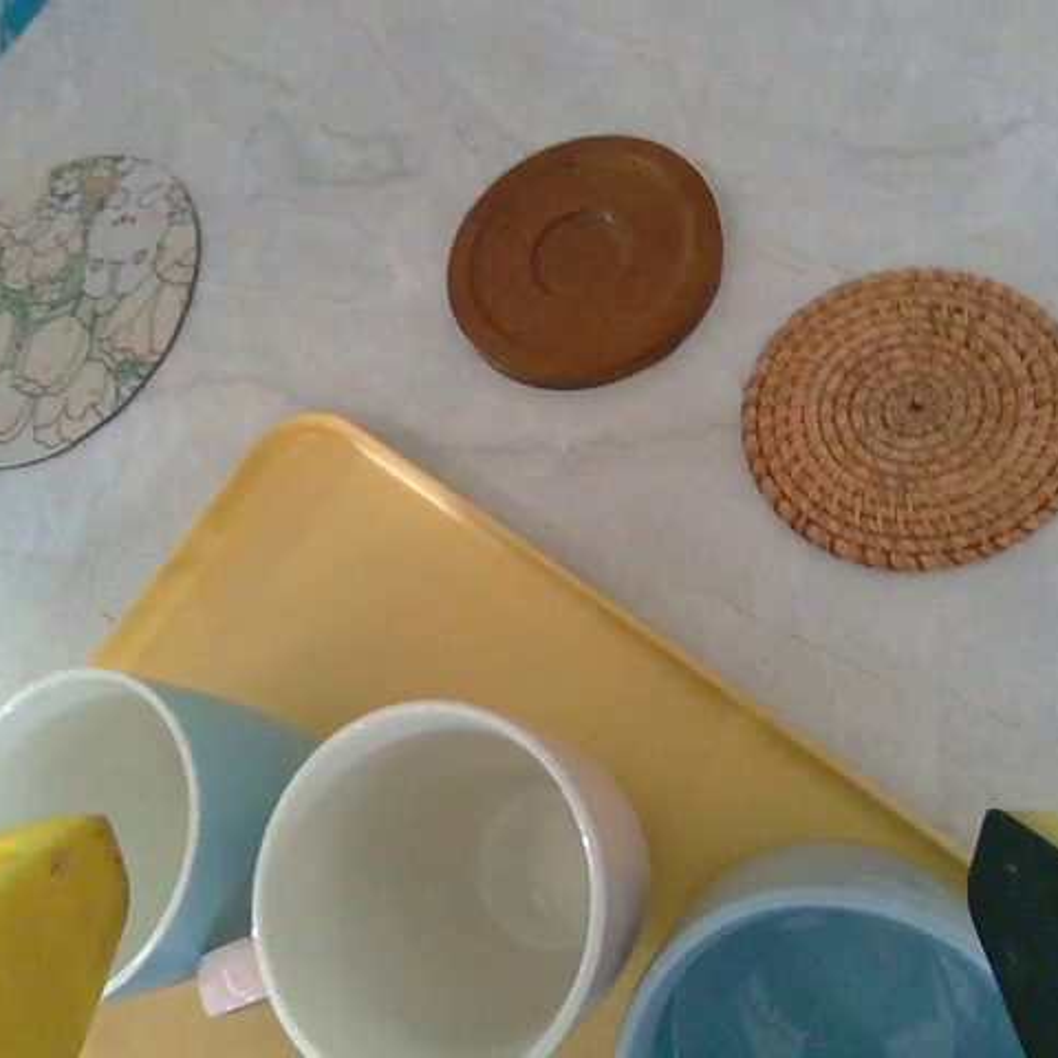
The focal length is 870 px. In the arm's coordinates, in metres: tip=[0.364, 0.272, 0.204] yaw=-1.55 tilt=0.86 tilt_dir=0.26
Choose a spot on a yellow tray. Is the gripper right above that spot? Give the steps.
Yellow tray: at (336, 589)
Spot straight below the gripper: (710, 861)
Error right in the picture ≈ -0.133 m
Error up in the picture ≈ 0.098 m
Picture right, in the arm's axes = (cos(yaw), sin(yaw)) = (cos(-1.55), sin(-1.55)) = (0.021, -1.000)
Picture up, in the arm's axes = (-sin(yaw), cos(yaw)) = (1.000, 0.021)
Move = error right * picture right + error up * picture up = -0.133 * (0.021, -1.000) + 0.098 * (1.000, 0.021) = (0.095, 0.135) m
Goal = tip + move = (0.364, 0.272) + (0.095, 0.135) = (0.459, 0.407) m
Distance to move = sqrt(0.095^2 + 0.135^2) = 0.165 m
Lined up (within 0.02 m)? 0.165 >= 0.02, so no
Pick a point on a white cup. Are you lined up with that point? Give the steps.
White cup: at (452, 876)
Spot straight below the gripper: (710, 861)
Error right in the picture ≈ -0.076 m
Error up in the picture ≈ -0.003 m
Picture right, in the arm's axes = (cos(yaw), sin(yaw)) = (cos(-1.55), sin(-1.55)) = (0.021, -1.000)
Picture up, in the arm's axes = (-sin(yaw), cos(yaw)) = (1.000, 0.021)
Move = error right * picture right + error up * picture up = -0.076 * (0.021, -1.000) + (-0.003) * (1.000, 0.021) = (-0.005, 0.076) m
Goal = tip + move = (0.364, 0.272) + (-0.005, 0.076) = (0.359, 0.348) m
Distance to move = sqrt((-0.005)^2 + 0.076^2) = 0.076 m
Lined up (within 0.02 m)? 0.076 >= 0.02, so no
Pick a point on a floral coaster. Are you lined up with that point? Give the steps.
Floral coaster: at (51, 314)
Spot straight below the gripper: (710, 861)
Error right in the picture ≈ -0.309 m
Error up in the picture ≈ 0.259 m
Picture right, in the arm's axes = (cos(yaw), sin(yaw)) = (cos(-1.55), sin(-1.55)) = (0.021, -1.000)
Picture up, in the arm's axes = (-sin(yaw), cos(yaw)) = (1.000, 0.021)
Move = error right * picture right + error up * picture up = -0.309 * (0.021, -1.000) + 0.259 * (1.000, 0.021) = (0.253, 0.314) m
Goal = tip + move = (0.364, 0.272) + (0.253, 0.314) = (0.617, 0.586) m
Distance to move = sqrt(0.253^2 + 0.314^2) = 0.403 m
Lined up (within 0.02 m)? 0.403 >= 0.02, so no
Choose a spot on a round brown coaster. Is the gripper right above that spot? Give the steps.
Round brown coaster: at (924, 408)
Spot straight below the gripper: (710, 861)
Error right in the picture ≈ 0.081 m
Error up in the picture ≈ 0.137 m
Picture right, in the arm's axes = (cos(yaw), sin(yaw)) = (cos(-1.55), sin(-1.55)) = (0.021, -1.000)
Picture up, in the arm's axes = (-sin(yaw), cos(yaw)) = (1.000, 0.021)
Move = error right * picture right + error up * picture up = 0.081 * (0.021, -1.000) + 0.137 * (1.000, 0.021) = (0.139, -0.078) m
Goal = tip + move = (0.364, 0.272) + (0.139, -0.078) = (0.503, 0.194) m
Distance to move = sqrt(0.139^2 + (-0.078)^2) = 0.159 m
Lined up (within 0.02 m)? 0.159 >= 0.02, so no
